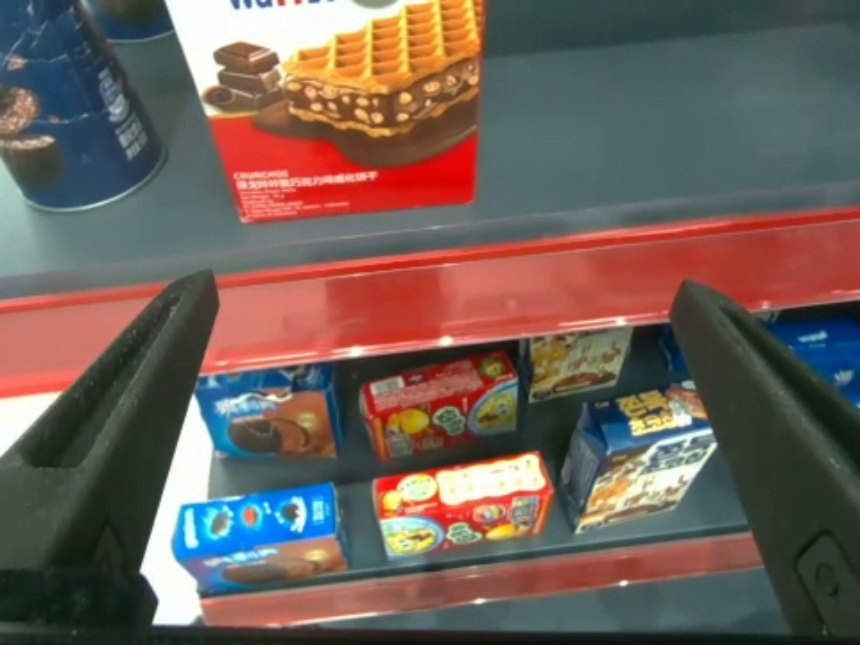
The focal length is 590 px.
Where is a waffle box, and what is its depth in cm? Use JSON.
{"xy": [339, 79], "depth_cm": 19.2}
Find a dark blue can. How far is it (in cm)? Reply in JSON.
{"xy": [58, 104], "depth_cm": 22.1}
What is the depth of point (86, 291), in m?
0.225
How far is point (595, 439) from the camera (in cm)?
44.2
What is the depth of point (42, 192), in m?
0.245
